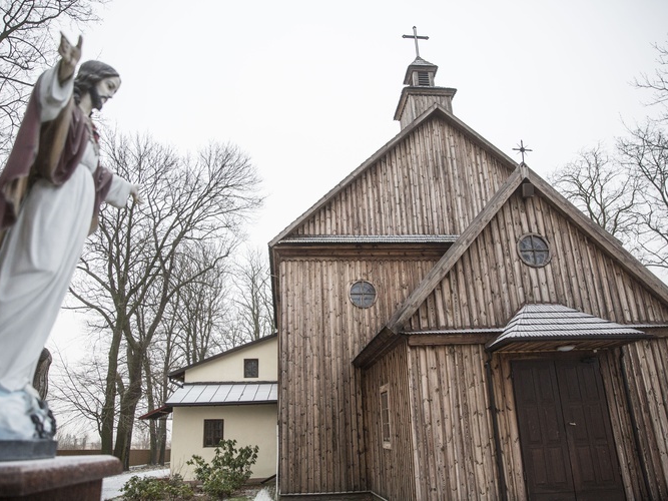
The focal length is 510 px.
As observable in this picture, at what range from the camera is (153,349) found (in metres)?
25.7

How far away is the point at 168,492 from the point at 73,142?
11.3 m

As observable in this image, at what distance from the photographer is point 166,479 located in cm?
1608

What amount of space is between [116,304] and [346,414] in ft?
37.5

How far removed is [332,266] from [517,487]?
21.8 feet

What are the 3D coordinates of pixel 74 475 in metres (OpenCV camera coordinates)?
(-1.24, 1.07, 2.46)

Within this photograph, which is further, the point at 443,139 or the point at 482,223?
the point at 443,139

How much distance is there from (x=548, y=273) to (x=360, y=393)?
5.18 m

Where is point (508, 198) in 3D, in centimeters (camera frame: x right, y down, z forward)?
(351, -104, 1028)

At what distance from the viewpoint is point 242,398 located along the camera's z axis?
18123 mm

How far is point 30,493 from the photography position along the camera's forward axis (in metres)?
2.17

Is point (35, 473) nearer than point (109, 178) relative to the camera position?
Yes

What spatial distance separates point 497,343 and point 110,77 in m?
7.28

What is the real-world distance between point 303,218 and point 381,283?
2614 mm

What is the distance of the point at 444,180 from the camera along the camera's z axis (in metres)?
14.6

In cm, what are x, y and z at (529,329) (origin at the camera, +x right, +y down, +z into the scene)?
(329, 132, 860)

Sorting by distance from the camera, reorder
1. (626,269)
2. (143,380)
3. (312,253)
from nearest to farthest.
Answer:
(626,269)
(312,253)
(143,380)

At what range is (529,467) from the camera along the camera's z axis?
8596mm

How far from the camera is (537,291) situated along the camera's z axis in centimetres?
990

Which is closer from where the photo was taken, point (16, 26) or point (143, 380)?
point (16, 26)

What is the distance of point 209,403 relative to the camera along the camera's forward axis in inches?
693

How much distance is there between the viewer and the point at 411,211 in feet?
46.4

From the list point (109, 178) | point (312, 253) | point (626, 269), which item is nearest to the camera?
point (109, 178)
